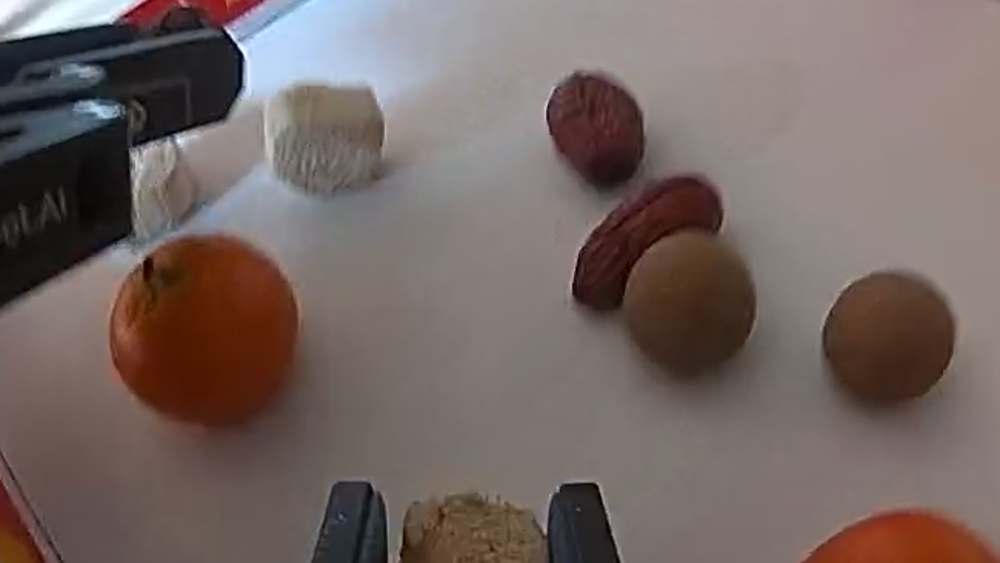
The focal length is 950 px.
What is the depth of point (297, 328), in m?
0.18
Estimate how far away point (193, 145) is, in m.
0.23
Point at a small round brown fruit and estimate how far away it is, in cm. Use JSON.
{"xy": [693, 297], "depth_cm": 14.7}
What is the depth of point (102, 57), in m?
0.15
